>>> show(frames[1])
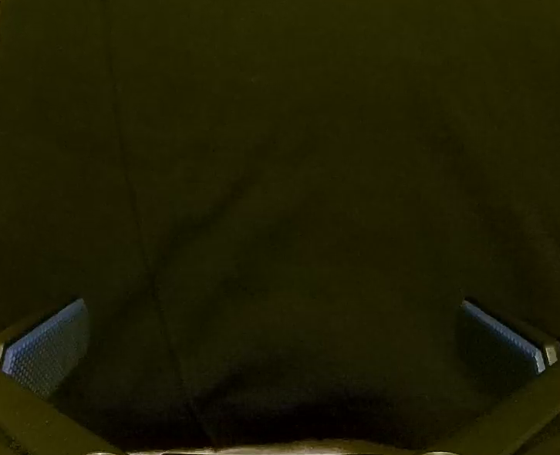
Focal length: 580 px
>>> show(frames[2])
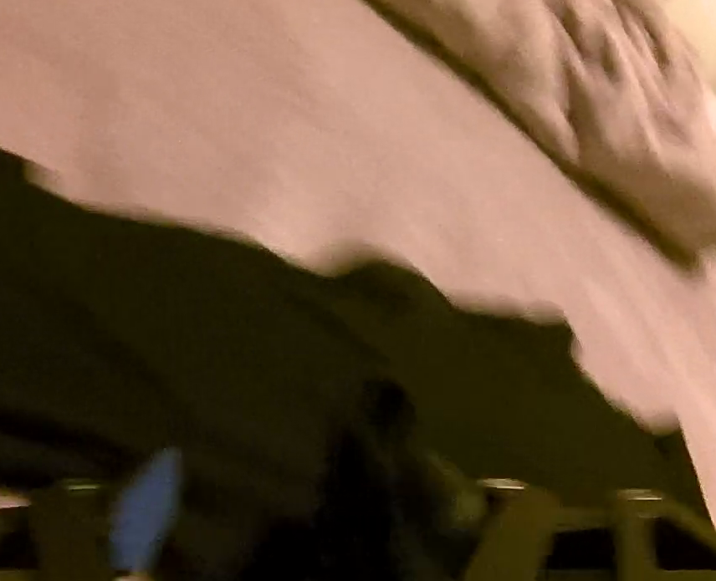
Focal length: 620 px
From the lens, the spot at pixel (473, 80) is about 591 millimeters away.
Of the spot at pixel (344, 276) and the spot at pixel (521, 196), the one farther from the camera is the spot at pixel (521, 196).
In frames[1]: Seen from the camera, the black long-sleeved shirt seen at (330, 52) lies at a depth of 261 millimeters.
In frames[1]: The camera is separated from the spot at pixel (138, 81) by 249 millimeters.
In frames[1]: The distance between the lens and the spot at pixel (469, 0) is 282 millimeters.
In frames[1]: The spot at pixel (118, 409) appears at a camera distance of 197 millimeters.
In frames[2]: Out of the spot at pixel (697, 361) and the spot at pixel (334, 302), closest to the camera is the spot at pixel (334, 302).
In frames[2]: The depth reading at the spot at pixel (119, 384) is 172 millimeters.
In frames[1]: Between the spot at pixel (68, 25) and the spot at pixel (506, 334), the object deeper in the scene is the spot at pixel (68, 25).
